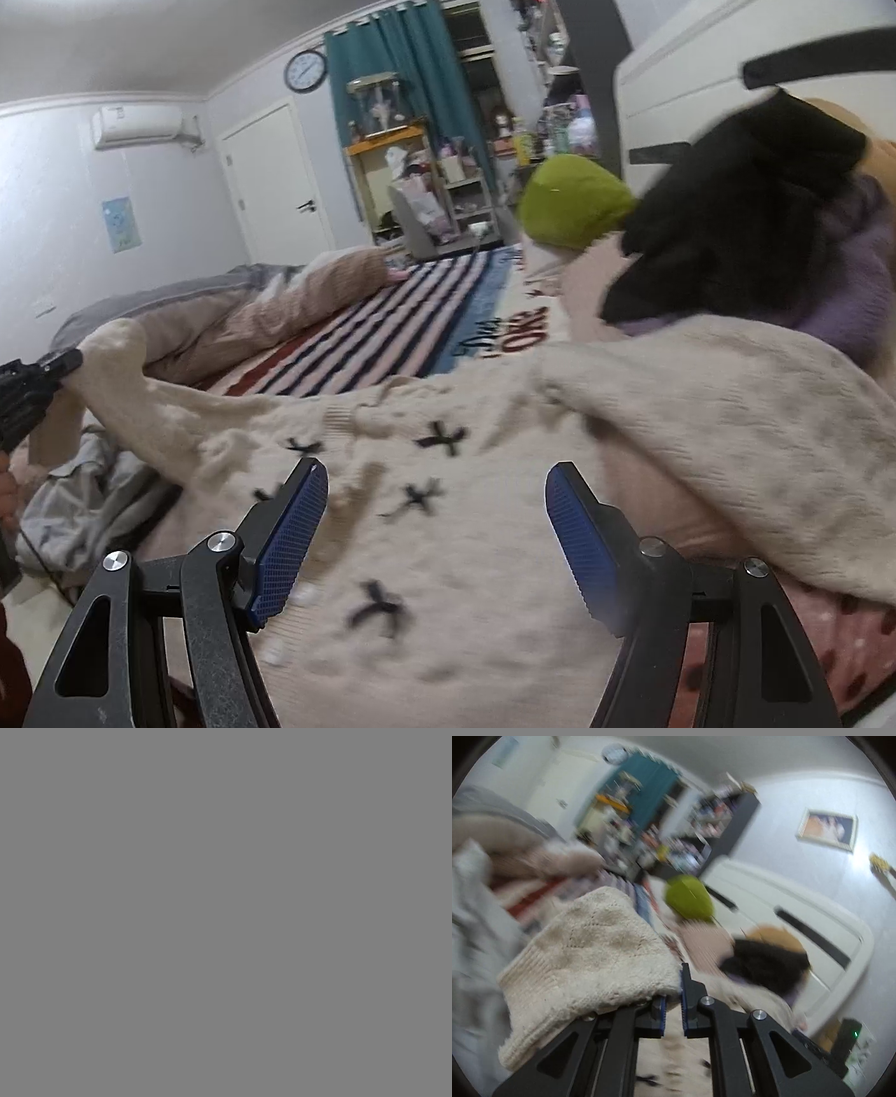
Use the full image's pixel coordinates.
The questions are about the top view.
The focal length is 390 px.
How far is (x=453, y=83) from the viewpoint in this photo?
8.152ft

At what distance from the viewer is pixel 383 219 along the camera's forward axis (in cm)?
300.0

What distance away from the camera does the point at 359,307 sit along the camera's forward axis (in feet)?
3.722

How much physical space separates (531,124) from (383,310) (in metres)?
2.526

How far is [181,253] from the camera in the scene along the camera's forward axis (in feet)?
8.620

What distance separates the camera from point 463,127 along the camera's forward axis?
2621mm

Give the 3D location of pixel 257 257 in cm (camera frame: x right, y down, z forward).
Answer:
(-188.6, -106.8, 346.7)

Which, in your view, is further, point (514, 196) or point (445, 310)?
point (514, 196)

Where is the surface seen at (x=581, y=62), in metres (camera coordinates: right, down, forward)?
(0.537, -1.184, 1.130)

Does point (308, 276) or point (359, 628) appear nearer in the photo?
point (359, 628)

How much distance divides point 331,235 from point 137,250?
1715 mm

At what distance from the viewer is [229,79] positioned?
2.635m

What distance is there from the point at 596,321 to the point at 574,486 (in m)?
0.430

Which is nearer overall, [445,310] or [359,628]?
[359,628]

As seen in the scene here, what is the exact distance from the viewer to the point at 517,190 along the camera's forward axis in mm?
1756

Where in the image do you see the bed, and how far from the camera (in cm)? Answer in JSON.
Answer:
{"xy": [378, 328], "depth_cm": 90.2}

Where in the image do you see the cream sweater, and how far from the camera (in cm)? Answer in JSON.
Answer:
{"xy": [505, 508], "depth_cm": 27.2}

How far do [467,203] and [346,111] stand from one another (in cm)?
130.3

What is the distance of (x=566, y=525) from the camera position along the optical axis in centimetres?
9.2
